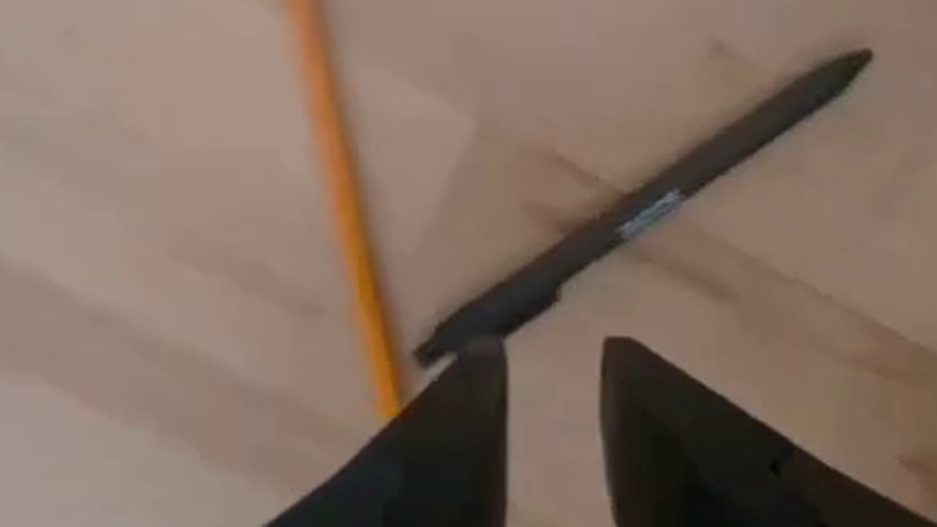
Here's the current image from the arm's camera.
Q1. How far ahead of the fingertips is the orange pencil near (334,159), measured along the gripper's pointing direction (centimetres)? Format: JSON
A1. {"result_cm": 10.7}

Q2. Left or right of the claw is the orange pencil near (334,159)? Format: JSON
A2. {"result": "left"}

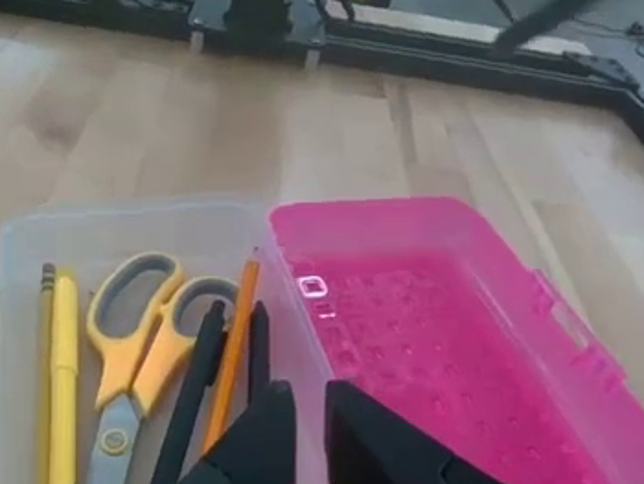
Q3. How far ahead of the fingertips is the yellow pencil near (59,380), measured along the gripper's pointing direction (centimetres)? Format: JSON
A3. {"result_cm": 13.0}

Q4. Left or right of the claw is the yellow pencil near (59,380)? Format: JSON
A4. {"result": "left"}

